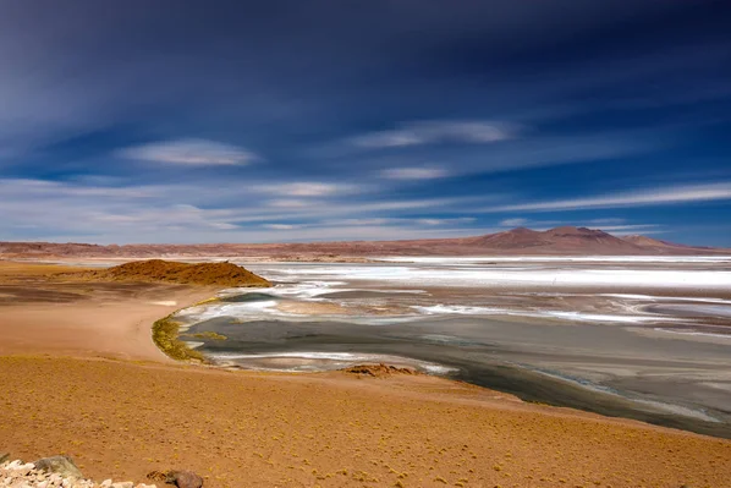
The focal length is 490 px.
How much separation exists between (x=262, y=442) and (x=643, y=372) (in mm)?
12087

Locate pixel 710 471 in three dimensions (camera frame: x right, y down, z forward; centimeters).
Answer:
(534, 352, 754)

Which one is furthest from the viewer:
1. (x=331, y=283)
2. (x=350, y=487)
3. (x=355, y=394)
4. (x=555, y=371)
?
(x=331, y=283)

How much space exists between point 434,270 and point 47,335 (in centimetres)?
5969

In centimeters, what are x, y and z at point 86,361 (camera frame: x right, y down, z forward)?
(-774, 326, 1351)

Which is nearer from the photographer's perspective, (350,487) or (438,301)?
(350,487)

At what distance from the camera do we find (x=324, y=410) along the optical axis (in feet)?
32.4

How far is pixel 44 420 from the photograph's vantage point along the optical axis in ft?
26.5

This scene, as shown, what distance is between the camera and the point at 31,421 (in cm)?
793

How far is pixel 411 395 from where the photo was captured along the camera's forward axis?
11674 millimetres

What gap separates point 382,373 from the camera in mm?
13854

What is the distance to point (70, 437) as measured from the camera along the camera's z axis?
7397 mm

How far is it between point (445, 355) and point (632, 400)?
6147 mm

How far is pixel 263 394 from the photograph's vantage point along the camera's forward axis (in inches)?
424

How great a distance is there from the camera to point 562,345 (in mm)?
18284

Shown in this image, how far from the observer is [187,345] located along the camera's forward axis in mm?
18690

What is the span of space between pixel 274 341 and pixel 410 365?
20.6 ft

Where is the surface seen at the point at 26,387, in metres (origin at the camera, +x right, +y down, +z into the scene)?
(-6.97, 2.94, 10.01)

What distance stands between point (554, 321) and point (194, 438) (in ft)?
66.2

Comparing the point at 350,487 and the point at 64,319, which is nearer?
the point at 350,487

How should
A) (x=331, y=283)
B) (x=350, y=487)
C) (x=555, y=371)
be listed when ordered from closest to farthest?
1. (x=350, y=487)
2. (x=555, y=371)
3. (x=331, y=283)

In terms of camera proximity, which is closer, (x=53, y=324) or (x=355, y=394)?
(x=355, y=394)

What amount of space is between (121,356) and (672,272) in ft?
242
